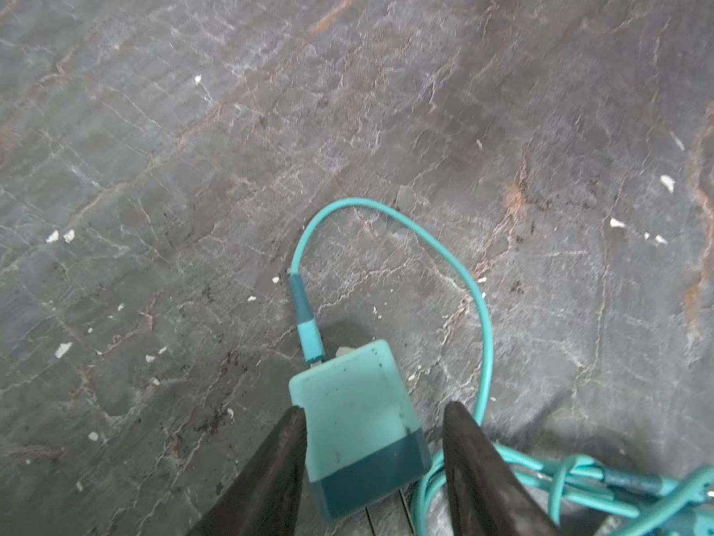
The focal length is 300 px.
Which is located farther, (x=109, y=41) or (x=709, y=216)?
(x=109, y=41)

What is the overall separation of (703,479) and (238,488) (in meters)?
0.147

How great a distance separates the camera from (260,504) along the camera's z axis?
6.8cm

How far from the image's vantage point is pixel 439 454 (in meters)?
0.122

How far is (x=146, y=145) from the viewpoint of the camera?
0.172 m

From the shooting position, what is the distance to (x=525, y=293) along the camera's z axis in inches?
5.72

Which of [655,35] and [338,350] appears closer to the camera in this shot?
[338,350]

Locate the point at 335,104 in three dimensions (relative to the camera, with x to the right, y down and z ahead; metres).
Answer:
(-0.013, -0.093, 0.180)

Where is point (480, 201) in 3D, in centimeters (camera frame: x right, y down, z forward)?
(6.9, -3.5, 16.0)

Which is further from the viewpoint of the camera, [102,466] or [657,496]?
[102,466]

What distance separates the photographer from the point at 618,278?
0.147m

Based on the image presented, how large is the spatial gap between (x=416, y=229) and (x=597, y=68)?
0.579 feet

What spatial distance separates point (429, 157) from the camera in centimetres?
16.9

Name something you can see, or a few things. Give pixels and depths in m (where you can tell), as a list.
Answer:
- plug [355,417]: 0.107 m
- teal cable [574,477]

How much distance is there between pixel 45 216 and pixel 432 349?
20.1cm

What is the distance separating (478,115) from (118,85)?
0.721ft

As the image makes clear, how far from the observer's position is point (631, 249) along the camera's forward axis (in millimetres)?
151

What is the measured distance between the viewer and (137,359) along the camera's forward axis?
5.48 inches
